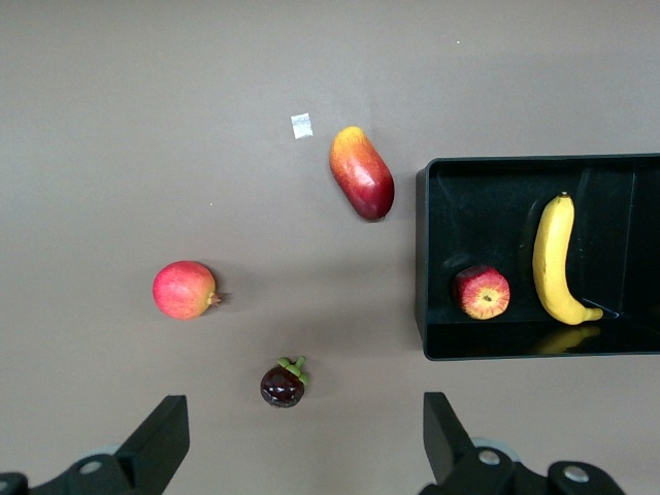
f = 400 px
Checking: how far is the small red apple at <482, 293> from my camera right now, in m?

0.508 m

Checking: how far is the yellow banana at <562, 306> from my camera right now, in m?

0.543 m

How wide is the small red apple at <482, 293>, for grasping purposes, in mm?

70 mm

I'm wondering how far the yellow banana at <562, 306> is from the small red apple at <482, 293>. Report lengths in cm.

13.0 cm

